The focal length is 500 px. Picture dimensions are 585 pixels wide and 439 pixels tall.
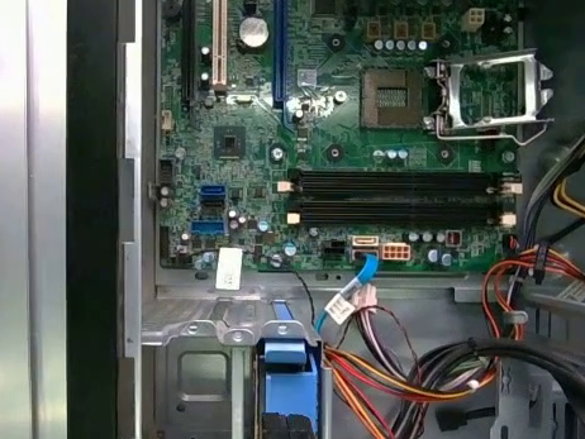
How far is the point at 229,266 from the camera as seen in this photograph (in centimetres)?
28.1

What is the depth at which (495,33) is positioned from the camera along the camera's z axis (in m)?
0.355

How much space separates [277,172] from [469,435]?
23.4 centimetres

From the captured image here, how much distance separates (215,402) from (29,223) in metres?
0.186

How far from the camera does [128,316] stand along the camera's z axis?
187 millimetres

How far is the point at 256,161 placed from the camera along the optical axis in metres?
0.341

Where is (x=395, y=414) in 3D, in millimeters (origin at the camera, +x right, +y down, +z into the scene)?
(72, 137, 350)

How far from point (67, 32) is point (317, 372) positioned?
0.167m

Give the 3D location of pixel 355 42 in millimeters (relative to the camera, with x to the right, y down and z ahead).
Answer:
(42, -120, 349)

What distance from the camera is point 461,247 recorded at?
351 mm

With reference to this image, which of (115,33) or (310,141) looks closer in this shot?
(115,33)

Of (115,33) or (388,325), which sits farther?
(388,325)

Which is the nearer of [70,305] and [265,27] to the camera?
[70,305]

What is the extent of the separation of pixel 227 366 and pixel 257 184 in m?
0.132

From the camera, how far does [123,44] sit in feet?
0.614

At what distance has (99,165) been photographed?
0.181m

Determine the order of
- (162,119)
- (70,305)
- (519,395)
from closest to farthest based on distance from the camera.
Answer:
(70,305)
(519,395)
(162,119)

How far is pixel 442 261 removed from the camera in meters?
0.341

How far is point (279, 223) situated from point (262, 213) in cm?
1.3

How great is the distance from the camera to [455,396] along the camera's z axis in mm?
296

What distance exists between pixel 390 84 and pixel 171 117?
0.490ft

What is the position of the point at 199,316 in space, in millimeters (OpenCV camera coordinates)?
(-45, 47, 237)

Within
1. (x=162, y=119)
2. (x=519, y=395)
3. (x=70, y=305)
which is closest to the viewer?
(x=70, y=305)
